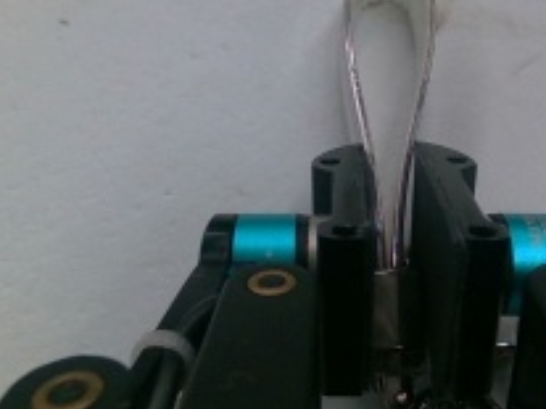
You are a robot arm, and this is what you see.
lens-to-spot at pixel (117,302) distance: 4.4 inches
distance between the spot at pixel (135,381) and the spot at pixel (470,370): 1.7 inches
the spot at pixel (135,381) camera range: 2.5 inches
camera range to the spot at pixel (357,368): 3.2 inches
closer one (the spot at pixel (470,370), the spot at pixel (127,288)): the spot at pixel (470,370)
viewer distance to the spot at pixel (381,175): 4.0 inches
